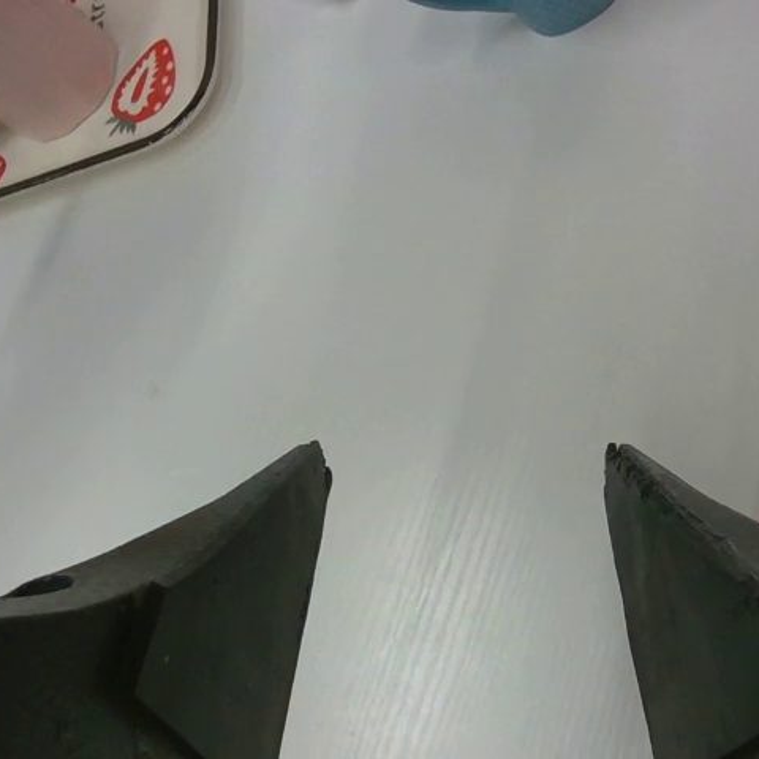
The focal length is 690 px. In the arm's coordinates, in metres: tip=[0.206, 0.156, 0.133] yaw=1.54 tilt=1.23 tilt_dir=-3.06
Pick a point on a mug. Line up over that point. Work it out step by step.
Mug: at (18, 51)
Spot straight below the gripper: (563, 525)
Error right in the picture ≈ -0.280 m
Error up in the picture ≈ 0.260 m
Picture right, in the arm's axes = (cos(yaw), sin(yaw)) = (cos(1.54), sin(1.54)) = (0.031, 1.000)
Picture up, in the arm's axes = (-sin(yaw), cos(yaw)) = (-1.000, 0.031)
Move = error right × picture right + error up × picture up = -0.280 × (0.031, 1.000) + 0.260 × (-1.000, 0.031) = (-0.269, -0.272) m
New position = tip + move = (0.206, 0.156) + (-0.269, -0.272) = (-0.063, -0.116) m
Length of the move = √((-0.269)² + (-0.272)²) = 0.383 m
Lined up before the move (within 0.02 m)? 0.383 ≥ 0.02, so no
